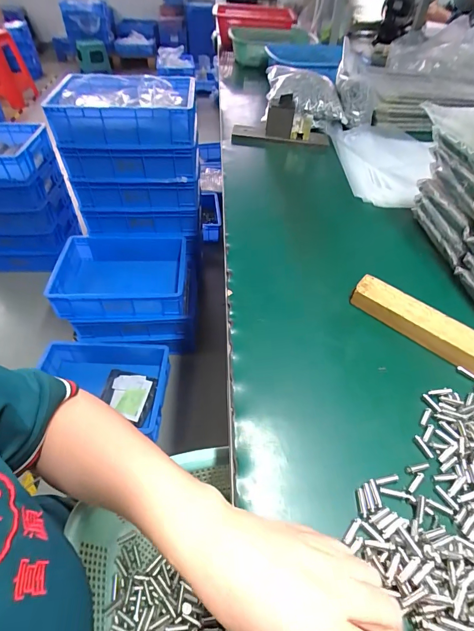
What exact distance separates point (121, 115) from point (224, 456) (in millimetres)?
962

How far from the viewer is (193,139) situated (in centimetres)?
100.4

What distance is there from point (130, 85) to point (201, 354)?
95.1 cm

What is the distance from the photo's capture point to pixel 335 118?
734mm

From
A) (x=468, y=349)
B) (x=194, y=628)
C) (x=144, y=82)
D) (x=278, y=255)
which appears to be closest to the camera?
(x=194, y=628)

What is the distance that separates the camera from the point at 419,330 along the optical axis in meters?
0.383

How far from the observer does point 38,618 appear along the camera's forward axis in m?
0.171

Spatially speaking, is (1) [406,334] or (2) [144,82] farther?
(2) [144,82]

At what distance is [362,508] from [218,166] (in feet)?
6.465

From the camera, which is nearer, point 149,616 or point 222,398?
point 149,616

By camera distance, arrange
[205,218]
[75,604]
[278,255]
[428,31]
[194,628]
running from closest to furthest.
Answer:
1. [75,604]
2. [194,628]
3. [278,255]
4. [428,31]
5. [205,218]

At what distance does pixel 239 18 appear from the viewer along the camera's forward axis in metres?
1.153

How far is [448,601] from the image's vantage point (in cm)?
22.7

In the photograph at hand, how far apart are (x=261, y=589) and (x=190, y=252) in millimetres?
1173

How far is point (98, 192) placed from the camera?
110.4cm

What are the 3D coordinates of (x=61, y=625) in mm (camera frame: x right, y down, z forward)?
(-91, 161, 177)

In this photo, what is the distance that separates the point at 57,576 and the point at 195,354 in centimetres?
116.3

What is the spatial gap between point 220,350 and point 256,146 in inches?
32.46

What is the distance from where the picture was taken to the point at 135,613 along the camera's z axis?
1.082 feet

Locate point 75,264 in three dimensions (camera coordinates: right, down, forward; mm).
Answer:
(-553, -175, 1165)

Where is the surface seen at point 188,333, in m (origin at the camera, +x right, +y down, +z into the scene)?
(-0.165, 0.062, 1.165)

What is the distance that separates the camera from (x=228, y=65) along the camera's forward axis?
1.175 m
